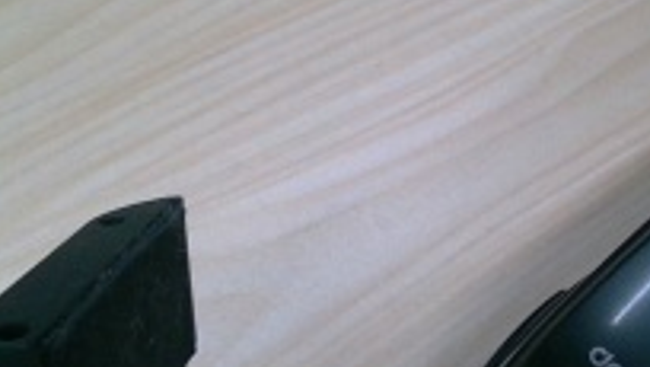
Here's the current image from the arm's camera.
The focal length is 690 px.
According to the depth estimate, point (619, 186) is 8 inches from the camera.
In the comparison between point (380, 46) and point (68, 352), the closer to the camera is point (68, 352).
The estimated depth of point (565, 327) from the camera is 6 inches.
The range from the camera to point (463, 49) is 9 inches.
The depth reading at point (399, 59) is 9 inches.
